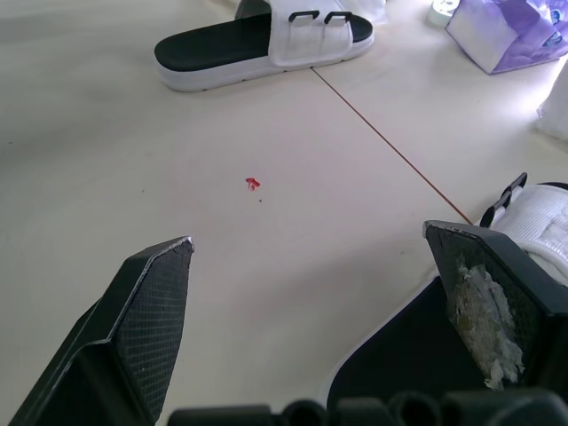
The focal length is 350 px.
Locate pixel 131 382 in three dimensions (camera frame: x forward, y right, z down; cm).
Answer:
(6.3, -2.8, 3.1)

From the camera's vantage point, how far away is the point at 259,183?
27.5 centimetres

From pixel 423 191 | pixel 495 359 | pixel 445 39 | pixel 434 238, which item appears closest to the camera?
pixel 495 359

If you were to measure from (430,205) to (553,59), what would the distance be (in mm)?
318

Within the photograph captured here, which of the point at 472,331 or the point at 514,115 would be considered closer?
the point at 472,331

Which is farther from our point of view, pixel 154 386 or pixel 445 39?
pixel 445 39

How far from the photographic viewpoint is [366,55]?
0.40m

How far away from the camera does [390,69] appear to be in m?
0.39

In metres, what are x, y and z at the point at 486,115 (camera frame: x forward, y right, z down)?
(0.352, 0.206, -0.101)

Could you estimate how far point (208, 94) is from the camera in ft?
1.13

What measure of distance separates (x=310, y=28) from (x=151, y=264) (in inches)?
12.83

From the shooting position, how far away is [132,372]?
6.3 centimetres

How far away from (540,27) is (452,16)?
0.10 m

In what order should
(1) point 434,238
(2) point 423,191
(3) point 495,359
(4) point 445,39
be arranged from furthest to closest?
(4) point 445,39 > (2) point 423,191 > (1) point 434,238 > (3) point 495,359

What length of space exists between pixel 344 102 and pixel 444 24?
0.768ft

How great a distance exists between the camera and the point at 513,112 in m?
0.36

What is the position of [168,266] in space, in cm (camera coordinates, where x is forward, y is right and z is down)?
(8.5, -2.9, 1.3)

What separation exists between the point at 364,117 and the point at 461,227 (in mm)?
264

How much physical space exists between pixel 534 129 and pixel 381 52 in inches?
7.25

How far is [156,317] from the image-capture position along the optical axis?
0.07 metres

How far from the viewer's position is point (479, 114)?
353mm

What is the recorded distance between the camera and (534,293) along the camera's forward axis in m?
0.06

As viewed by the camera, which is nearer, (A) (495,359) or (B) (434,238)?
(A) (495,359)
